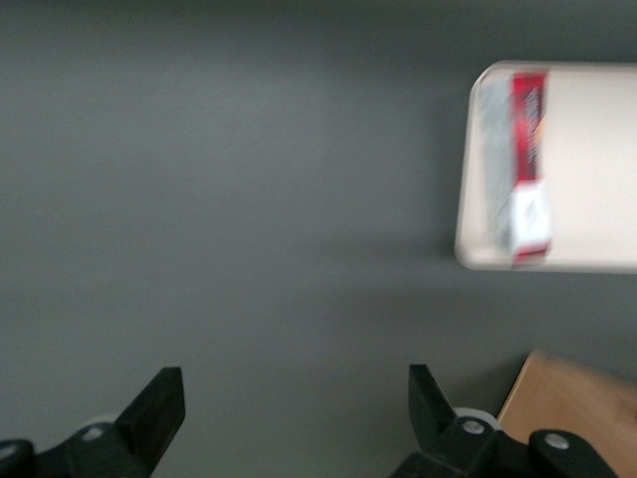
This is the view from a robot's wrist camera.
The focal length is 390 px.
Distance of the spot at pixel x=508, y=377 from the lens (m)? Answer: about 0.598m
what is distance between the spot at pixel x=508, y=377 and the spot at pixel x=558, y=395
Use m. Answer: about 0.095m
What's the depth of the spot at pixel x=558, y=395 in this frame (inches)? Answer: about 19.9in
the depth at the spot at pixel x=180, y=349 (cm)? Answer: about 58.6cm
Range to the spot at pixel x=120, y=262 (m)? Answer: about 0.558m
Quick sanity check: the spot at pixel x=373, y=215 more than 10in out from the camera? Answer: yes
